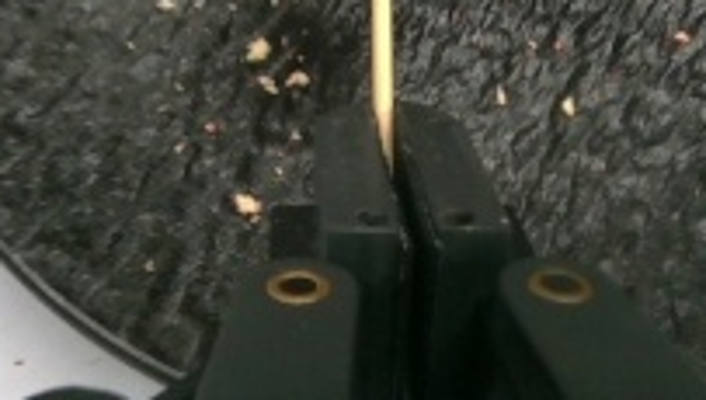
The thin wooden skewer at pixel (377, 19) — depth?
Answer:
About 4.2 inches
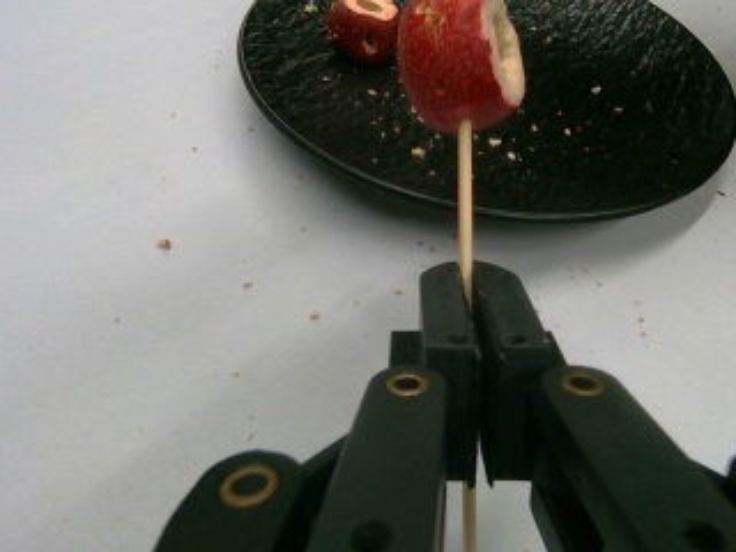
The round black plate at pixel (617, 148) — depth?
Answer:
About 7.3 inches
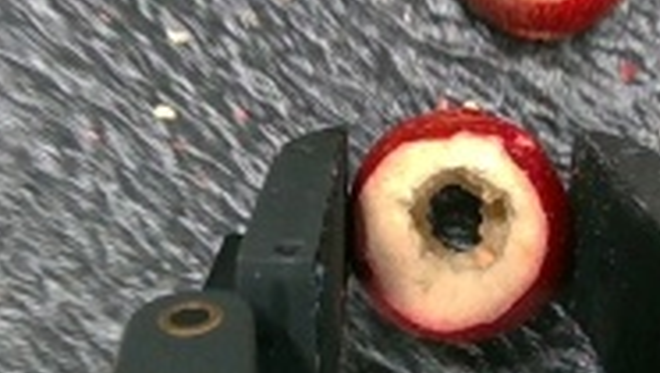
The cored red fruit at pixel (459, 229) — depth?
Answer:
About 4.1 inches
